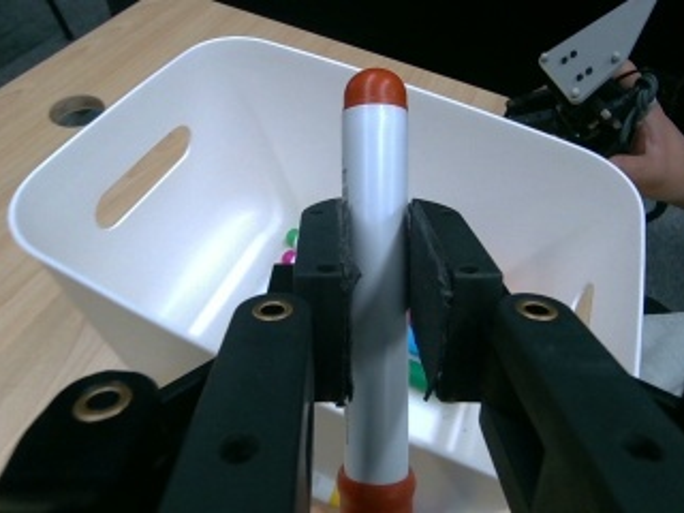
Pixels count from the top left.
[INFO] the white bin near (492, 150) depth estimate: 0.260 metres
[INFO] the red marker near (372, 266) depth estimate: 0.108 metres
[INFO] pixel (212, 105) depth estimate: 0.293 metres
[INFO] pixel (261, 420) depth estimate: 0.056 metres
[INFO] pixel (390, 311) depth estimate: 0.109 metres
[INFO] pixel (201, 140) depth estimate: 0.300 metres
